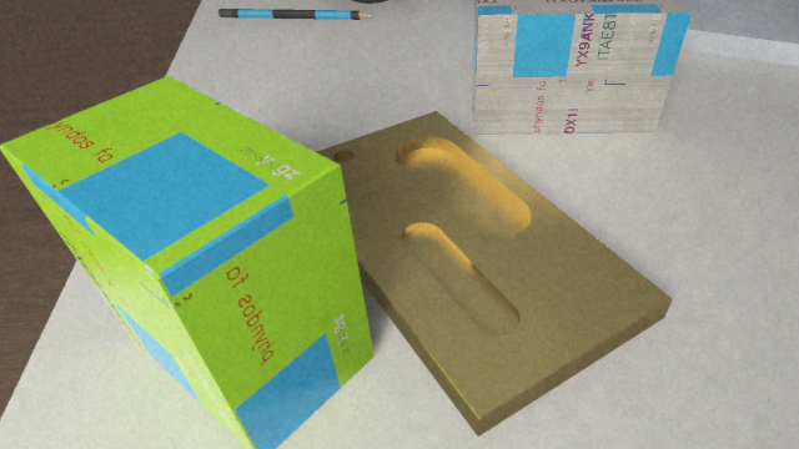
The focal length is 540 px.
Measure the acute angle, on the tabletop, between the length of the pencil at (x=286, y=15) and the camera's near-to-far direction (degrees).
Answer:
80
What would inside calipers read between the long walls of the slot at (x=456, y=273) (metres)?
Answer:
0.019
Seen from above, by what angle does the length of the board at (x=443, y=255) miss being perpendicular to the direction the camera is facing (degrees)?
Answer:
60
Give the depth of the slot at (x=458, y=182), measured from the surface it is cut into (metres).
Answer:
0.008
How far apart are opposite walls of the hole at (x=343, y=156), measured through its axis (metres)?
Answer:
0.011
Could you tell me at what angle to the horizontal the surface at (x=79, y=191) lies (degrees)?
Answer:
0
